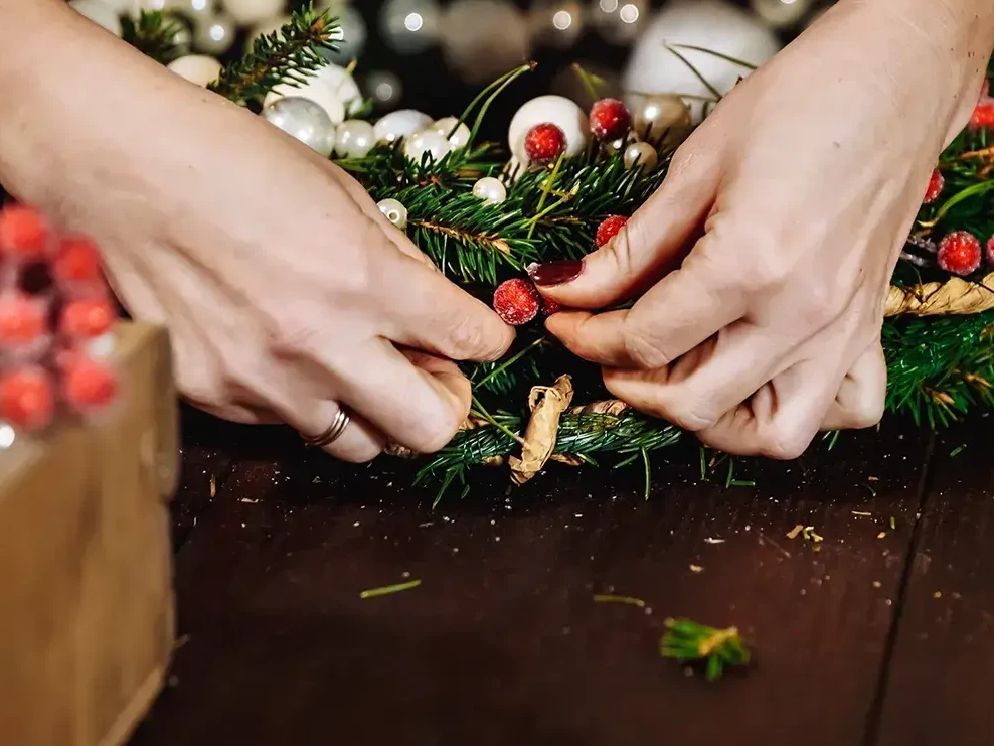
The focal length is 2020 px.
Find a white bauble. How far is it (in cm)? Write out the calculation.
Pixel: (703, 35)
Edge pixels: (623, 71), (771, 30)
Size in the image = √((771 − 623)² + (71 − 30)²) = 154 px
Actual size ≈ 4.8 cm
Distance = focal length × actual size ÷ size in the image = 2020 × 4.8 ÷ 154 = 63.0 cm
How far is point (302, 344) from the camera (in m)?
0.460
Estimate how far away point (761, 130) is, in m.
0.478
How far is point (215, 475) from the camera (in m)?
0.512
